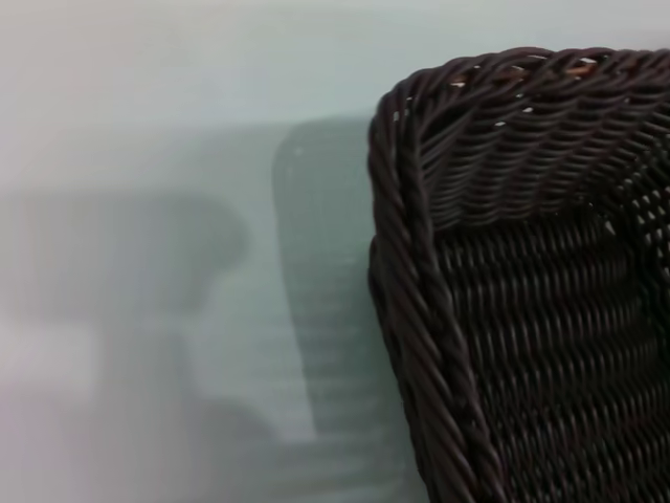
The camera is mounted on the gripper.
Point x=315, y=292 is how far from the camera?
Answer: about 37.9 cm
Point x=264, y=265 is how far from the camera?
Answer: about 37.6 cm
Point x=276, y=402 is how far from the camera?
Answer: about 35.2 cm
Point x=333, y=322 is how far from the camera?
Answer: about 37.7 cm
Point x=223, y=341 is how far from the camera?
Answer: about 35.4 cm
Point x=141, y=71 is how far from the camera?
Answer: about 39.3 cm
